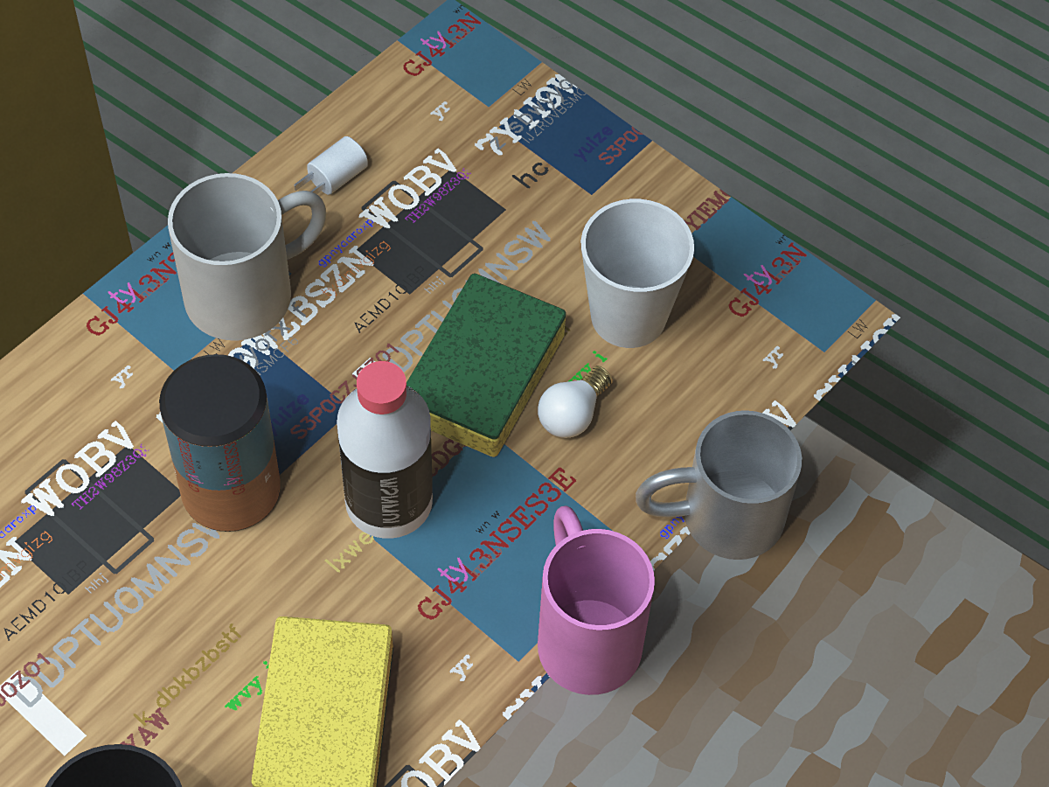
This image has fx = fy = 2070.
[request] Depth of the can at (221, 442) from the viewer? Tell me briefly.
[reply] The can at (221, 442) sits about 1.26 m away.
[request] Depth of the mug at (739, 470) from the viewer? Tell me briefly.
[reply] The mug at (739, 470) sits about 1.39 m away.
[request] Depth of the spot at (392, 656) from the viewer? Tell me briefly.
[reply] The spot at (392, 656) sits about 1.32 m away.
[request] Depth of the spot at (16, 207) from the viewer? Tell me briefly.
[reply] The spot at (16, 207) sits about 1.81 m away.
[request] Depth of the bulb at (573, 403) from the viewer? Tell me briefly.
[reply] The bulb at (573, 403) sits about 1.38 m away.
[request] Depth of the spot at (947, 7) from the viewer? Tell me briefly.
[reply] The spot at (947, 7) sits about 2.48 m away.
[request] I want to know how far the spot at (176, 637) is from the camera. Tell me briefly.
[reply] Close to 1.33 m.
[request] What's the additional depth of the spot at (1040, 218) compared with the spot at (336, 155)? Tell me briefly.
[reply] The spot at (1040, 218) is 0.82 m farther back.
